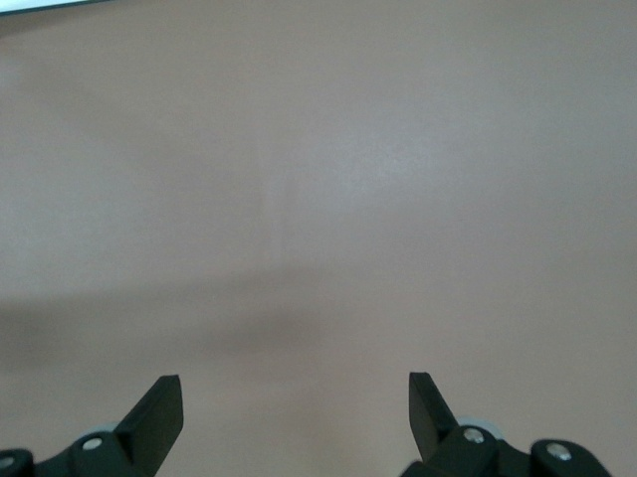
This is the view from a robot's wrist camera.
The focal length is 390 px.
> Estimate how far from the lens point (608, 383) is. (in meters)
0.665 meters
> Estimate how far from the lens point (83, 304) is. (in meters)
0.670 meters
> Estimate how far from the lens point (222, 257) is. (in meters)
0.660 meters
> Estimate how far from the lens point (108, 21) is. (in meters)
0.630 meters
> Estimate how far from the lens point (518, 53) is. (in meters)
0.623 meters
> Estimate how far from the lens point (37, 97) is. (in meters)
0.642 meters
